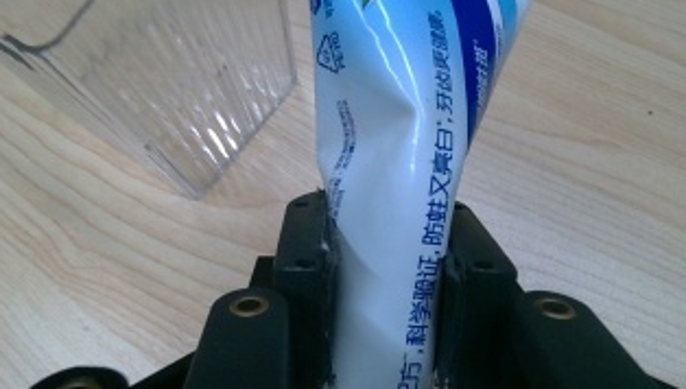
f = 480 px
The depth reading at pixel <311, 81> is twenty-three centimetres.
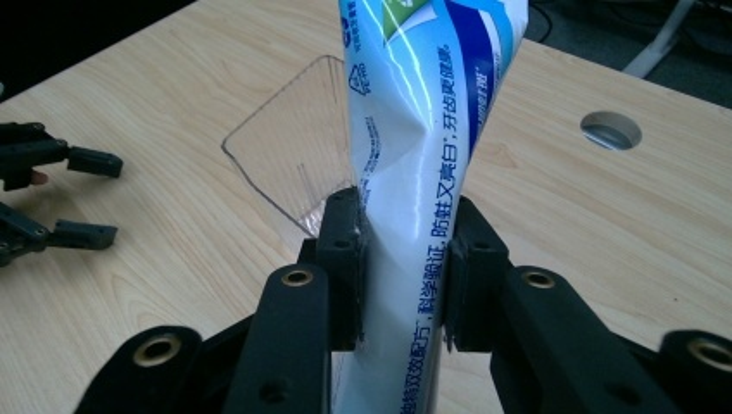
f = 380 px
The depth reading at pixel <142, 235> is thirty-one centimetres.
